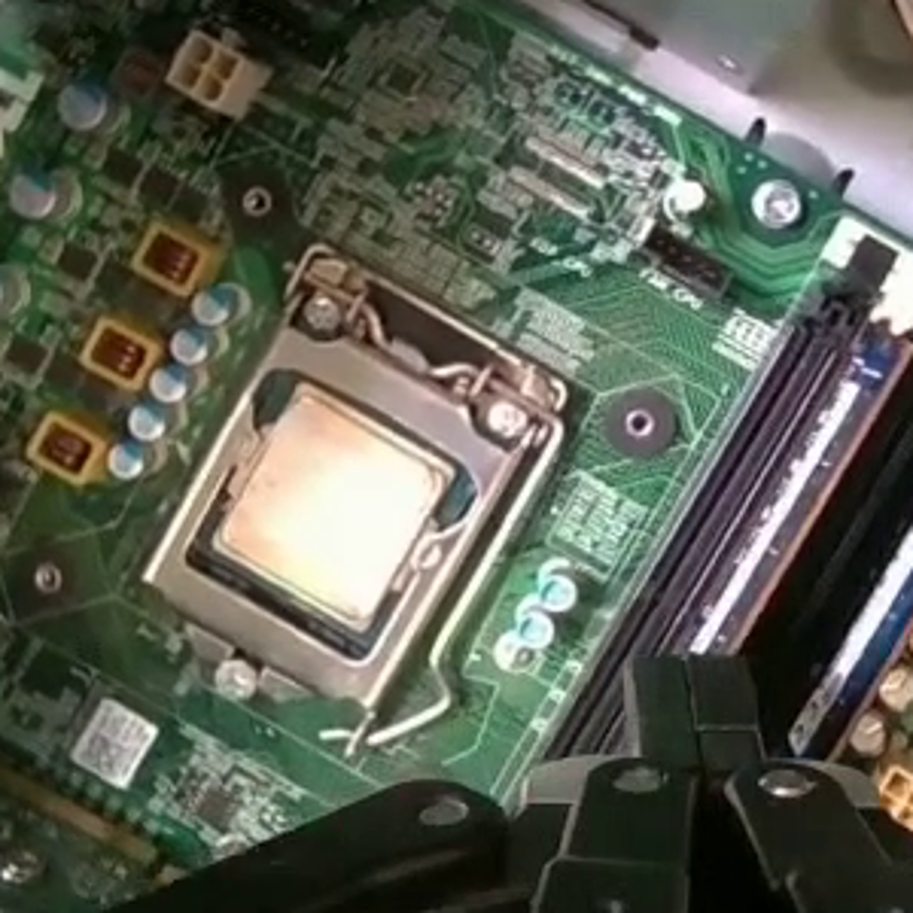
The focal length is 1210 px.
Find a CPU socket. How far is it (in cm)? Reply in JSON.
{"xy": [366, 479], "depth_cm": 20.1}
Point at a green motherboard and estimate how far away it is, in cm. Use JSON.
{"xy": [193, 174], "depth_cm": 20.5}
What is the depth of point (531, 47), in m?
0.203
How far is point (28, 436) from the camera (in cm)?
20.7
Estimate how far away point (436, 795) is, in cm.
10.8
